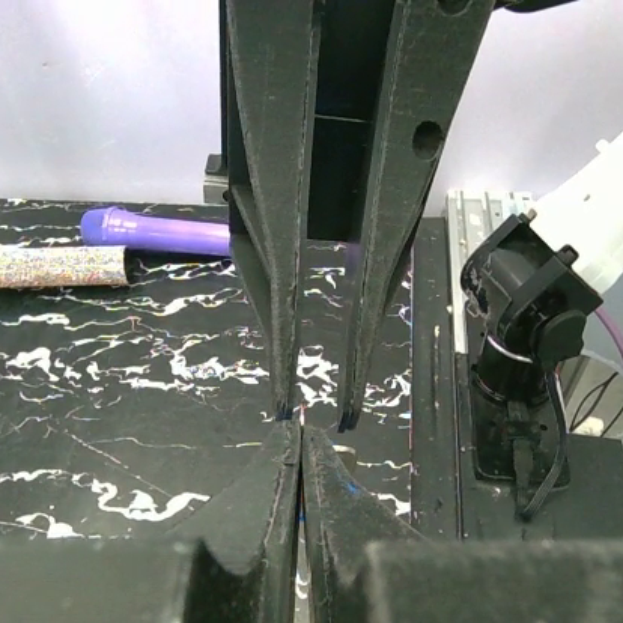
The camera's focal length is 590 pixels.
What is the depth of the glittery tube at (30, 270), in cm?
60.6
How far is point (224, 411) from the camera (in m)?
0.498
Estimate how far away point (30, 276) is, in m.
0.588
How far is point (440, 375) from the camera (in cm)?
52.3
